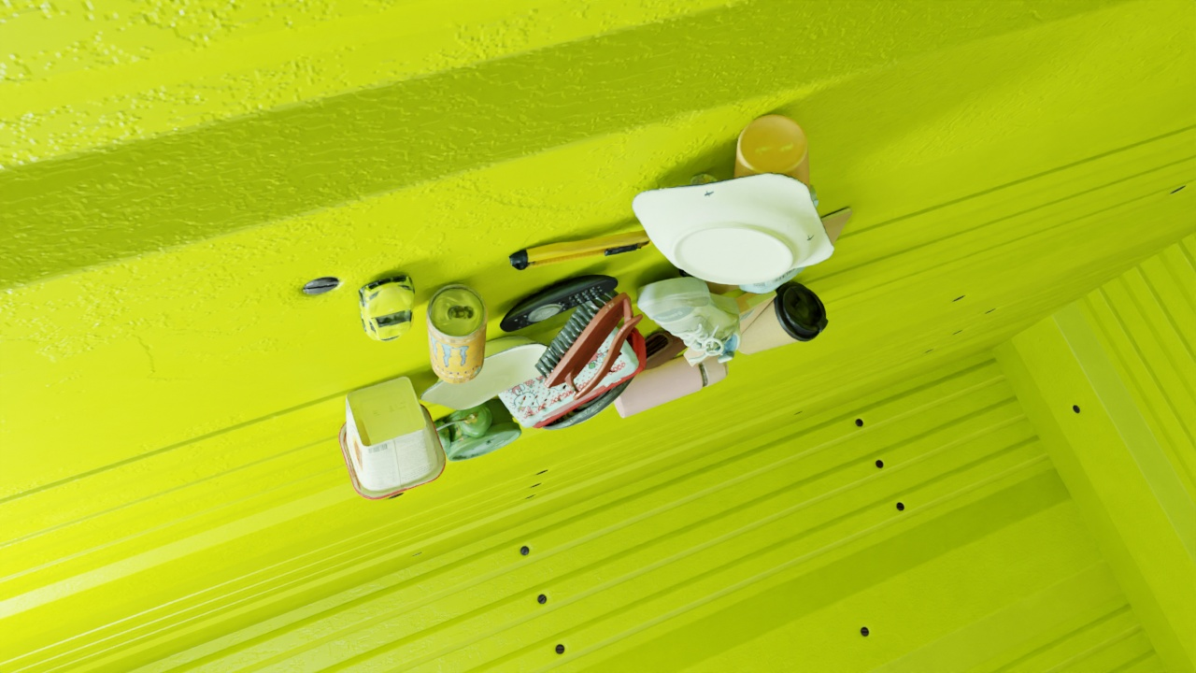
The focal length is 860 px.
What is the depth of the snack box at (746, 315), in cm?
126.4
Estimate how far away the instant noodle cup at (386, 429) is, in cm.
102.9
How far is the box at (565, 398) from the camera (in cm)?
115.2
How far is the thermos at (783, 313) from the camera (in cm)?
130.1
